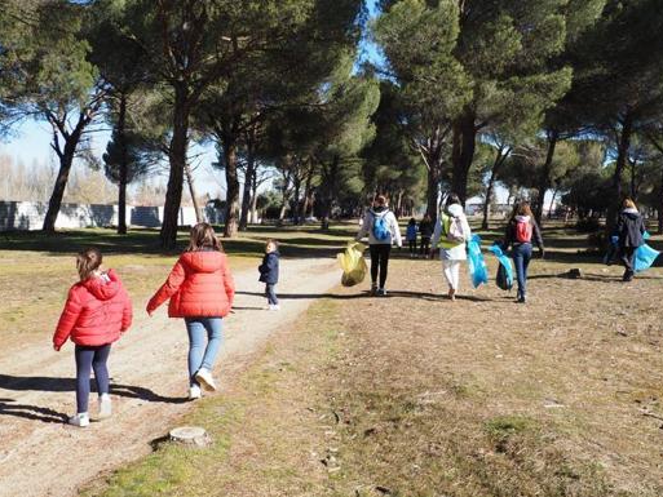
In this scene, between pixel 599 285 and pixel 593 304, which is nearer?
pixel 593 304

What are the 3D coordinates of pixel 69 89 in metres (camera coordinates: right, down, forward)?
(-9.92, -6.01, 23.40)

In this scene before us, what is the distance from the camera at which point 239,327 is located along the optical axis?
345 inches

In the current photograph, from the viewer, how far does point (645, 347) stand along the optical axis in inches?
286

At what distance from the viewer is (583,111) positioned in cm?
2568

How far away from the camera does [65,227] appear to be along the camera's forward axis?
4448cm

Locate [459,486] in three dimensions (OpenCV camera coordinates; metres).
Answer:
(0.80, 1.48, 3.82)

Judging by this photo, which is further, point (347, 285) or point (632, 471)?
point (347, 285)

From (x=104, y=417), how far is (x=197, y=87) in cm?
1808

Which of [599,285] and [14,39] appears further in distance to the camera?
[14,39]

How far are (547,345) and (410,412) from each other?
3.08 m

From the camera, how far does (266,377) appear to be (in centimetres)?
625

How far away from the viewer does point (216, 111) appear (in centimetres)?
2864

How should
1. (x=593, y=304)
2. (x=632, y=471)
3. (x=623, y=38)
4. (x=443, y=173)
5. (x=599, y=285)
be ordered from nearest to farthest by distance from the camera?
(x=632, y=471)
(x=593, y=304)
(x=599, y=285)
(x=623, y=38)
(x=443, y=173)

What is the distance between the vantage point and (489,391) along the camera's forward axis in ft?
17.7

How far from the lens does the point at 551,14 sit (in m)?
21.9

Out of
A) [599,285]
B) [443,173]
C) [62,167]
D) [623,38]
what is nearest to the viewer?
[599,285]

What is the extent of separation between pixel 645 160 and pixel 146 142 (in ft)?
140

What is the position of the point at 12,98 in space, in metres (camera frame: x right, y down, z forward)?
(-11.77, -5.53, 22.84)

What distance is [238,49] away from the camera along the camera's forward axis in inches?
820

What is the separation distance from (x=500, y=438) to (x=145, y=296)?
8.82 meters

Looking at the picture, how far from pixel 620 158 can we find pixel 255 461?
27.1 m

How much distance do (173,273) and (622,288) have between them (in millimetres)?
10414
